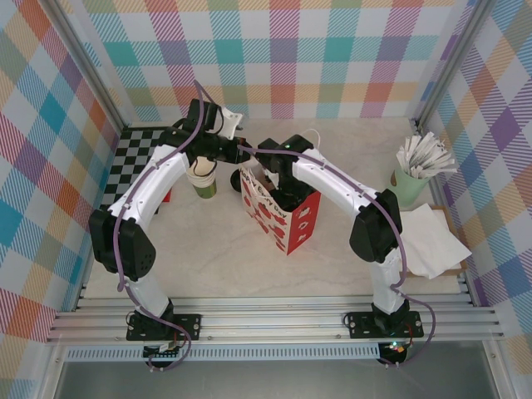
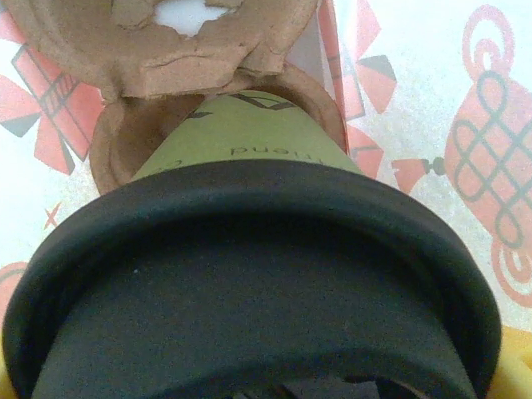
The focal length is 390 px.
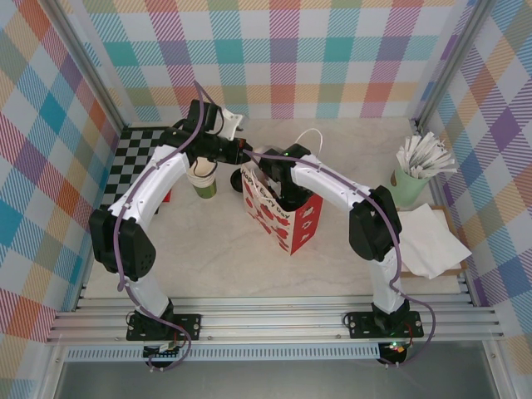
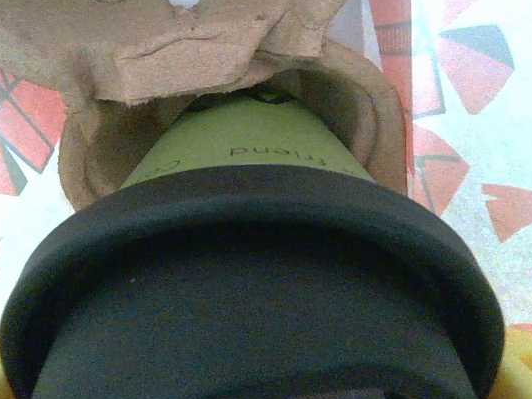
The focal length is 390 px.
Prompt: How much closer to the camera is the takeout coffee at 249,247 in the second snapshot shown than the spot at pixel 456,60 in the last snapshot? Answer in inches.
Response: 3.5 inches

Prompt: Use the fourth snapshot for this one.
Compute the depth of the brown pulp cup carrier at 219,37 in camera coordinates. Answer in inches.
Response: Approx. 4.0 inches

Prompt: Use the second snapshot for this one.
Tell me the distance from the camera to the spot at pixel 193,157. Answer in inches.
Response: Approx. 3.2 inches

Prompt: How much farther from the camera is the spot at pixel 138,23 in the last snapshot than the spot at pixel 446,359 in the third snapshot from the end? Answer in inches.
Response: 2.1 inches

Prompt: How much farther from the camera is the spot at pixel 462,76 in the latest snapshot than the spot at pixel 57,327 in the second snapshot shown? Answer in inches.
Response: 3.2 inches

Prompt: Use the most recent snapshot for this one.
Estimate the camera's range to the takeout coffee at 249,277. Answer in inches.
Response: Approx. 2.2 inches

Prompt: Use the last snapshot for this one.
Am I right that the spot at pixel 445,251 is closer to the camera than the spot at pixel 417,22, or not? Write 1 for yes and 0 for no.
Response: 1

